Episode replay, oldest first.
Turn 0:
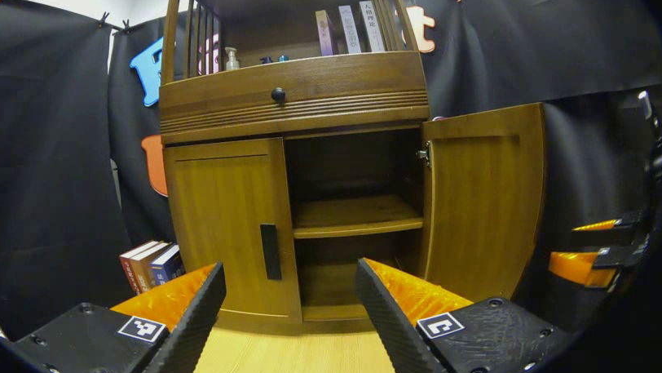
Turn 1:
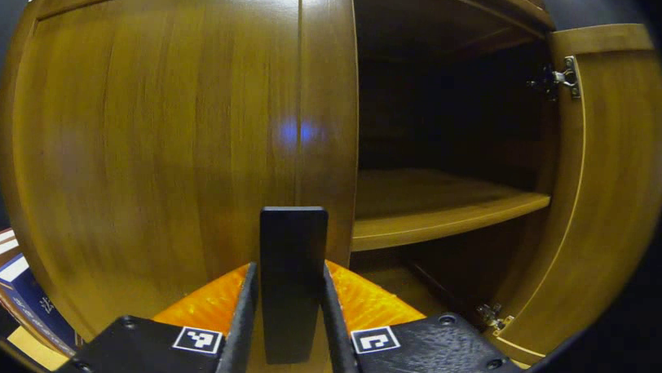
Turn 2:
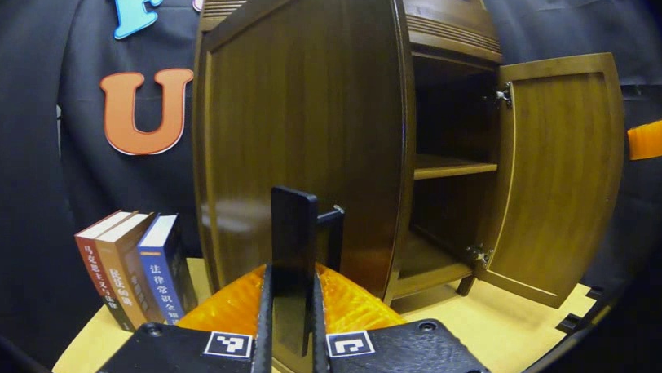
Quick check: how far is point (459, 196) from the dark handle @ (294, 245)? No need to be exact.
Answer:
23 in.
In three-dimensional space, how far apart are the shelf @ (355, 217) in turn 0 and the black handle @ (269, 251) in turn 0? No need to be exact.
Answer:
8 in.
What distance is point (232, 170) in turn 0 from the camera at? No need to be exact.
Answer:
19 in.
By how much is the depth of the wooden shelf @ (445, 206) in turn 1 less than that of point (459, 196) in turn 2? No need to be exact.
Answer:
14 in.
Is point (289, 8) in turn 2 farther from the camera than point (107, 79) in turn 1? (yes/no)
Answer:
Yes.
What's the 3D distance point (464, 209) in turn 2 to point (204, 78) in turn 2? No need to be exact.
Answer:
24 in.
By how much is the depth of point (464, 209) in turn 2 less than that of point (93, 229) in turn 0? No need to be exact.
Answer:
6 in.
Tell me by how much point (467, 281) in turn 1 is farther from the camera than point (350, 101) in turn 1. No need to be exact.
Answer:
9 in.
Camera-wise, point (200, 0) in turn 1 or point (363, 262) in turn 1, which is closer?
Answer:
Point (200, 0) in turn 1.
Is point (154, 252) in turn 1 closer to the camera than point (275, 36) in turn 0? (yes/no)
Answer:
Yes.
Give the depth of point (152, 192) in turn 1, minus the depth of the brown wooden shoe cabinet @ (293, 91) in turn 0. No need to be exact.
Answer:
-13 in.
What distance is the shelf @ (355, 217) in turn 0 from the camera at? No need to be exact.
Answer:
23 in.
